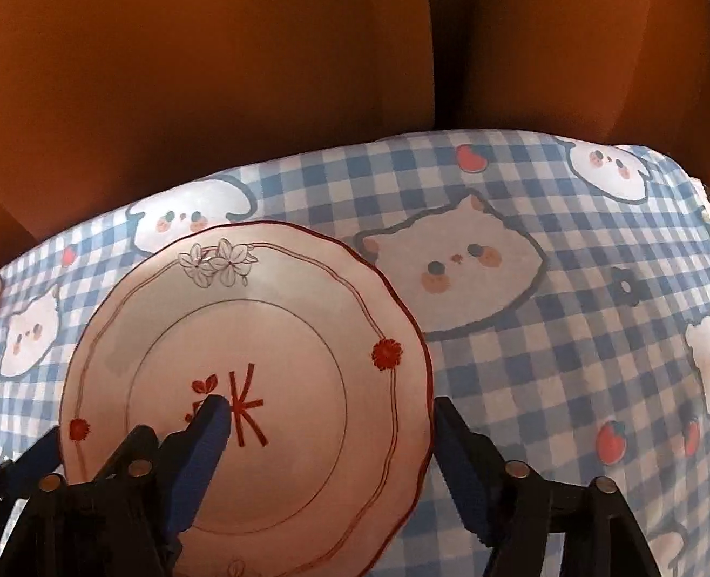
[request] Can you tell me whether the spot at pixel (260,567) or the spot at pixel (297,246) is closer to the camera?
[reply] the spot at pixel (260,567)
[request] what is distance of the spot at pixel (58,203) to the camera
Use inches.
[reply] 8.2 inches
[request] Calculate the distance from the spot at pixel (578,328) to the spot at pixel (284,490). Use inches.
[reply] 6.6 inches
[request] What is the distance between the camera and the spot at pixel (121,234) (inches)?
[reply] 8.5 inches
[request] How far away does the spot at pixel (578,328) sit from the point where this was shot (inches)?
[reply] 5.9 inches
